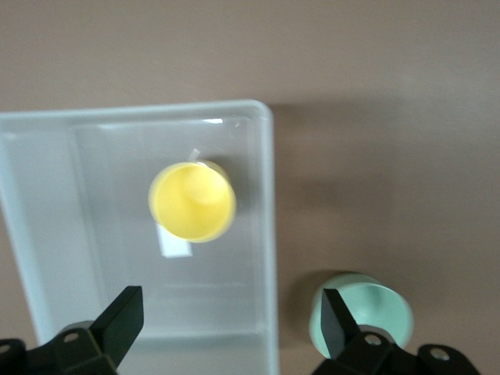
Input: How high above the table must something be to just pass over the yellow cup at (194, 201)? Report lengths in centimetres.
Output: 8.2
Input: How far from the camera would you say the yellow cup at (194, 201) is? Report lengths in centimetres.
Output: 36.2
